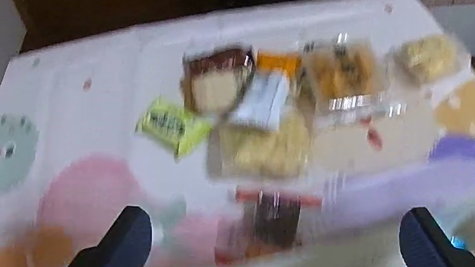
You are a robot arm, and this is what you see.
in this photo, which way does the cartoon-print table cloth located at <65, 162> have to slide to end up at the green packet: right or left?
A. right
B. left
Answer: A.
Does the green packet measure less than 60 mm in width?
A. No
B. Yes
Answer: B.
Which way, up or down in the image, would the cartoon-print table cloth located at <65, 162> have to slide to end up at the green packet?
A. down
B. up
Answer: B.
